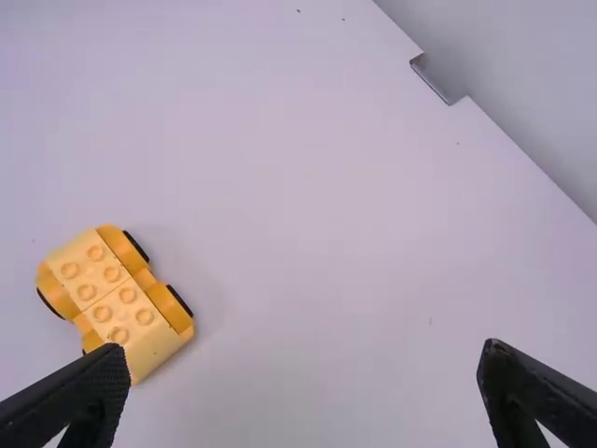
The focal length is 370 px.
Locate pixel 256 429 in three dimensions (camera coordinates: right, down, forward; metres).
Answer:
(-0.028, 0.128, 0.231)

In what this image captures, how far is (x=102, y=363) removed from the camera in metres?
0.084

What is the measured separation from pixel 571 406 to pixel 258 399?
0.677 feet

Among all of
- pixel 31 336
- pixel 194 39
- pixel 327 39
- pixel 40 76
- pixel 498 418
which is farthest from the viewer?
pixel 327 39

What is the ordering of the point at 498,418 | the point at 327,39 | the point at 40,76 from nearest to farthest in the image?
the point at 498,418
the point at 40,76
the point at 327,39

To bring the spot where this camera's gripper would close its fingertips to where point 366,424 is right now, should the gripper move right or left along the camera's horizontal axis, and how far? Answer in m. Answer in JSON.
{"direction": "right", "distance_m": 0.044}

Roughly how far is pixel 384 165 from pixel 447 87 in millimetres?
134

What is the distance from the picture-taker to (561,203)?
352mm

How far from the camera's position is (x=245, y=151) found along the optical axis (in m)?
0.302

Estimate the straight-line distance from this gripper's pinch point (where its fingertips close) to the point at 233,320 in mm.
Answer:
167

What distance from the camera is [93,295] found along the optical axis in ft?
0.664

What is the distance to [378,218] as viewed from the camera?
11.98 inches

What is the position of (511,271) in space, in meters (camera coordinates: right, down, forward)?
(0.182, 0.037, 0.312)

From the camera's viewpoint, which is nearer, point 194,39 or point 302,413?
point 302,413

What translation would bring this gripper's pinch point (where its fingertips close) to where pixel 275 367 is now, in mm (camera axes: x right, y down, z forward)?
(-17, 59, 152)

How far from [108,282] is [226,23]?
270 mm

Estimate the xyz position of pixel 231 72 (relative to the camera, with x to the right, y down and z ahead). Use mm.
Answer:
(-61, -141, 329)

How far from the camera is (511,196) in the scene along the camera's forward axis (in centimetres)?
34.2

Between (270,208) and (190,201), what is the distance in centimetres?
6.1

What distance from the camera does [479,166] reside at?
1.142 ft

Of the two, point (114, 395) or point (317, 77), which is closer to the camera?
point (114, 395)

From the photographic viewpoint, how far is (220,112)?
0.311m

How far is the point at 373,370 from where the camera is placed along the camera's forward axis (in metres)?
0.259

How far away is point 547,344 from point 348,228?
18.7 centimetres

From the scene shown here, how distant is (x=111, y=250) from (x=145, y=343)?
0.058 m

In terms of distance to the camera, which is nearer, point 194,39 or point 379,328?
point 379,328

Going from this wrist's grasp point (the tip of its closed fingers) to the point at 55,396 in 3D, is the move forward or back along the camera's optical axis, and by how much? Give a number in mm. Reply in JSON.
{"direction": "back", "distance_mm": 26}
